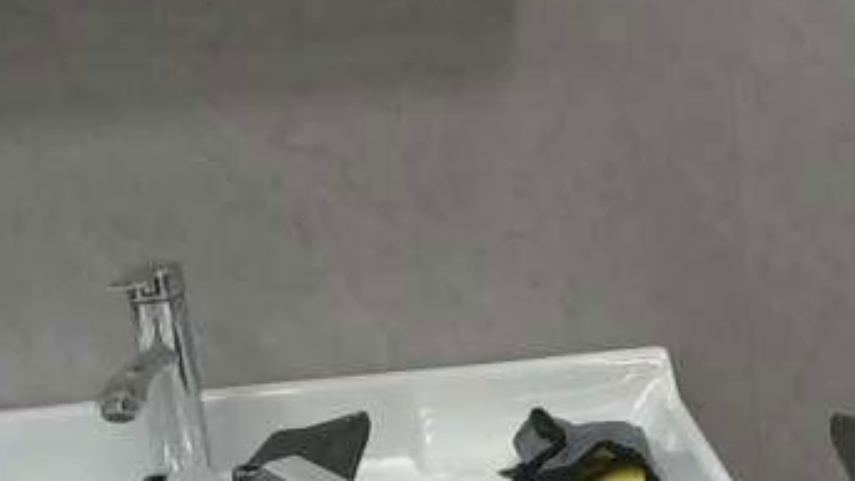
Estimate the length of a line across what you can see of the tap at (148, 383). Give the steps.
Real size ≈ 15.0 cm
Edges: (134, 272), (157, 455)
Apparent size = √((157 − 134)² + (455 − 272)²) = 184 px
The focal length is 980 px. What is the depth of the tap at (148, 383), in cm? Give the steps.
Distance = focal length × real size ÷ apparent size = 980 × 15.0 ÷ 184 = 79.9 cm
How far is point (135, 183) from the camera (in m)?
0.824
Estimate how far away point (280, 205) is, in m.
0.834
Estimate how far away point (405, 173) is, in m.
0.839
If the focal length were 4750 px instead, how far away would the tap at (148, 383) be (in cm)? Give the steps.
Distance = focal length × real size ÷ apparent size = 4750 × 15.0 ÷ 184 = 387.2 cm
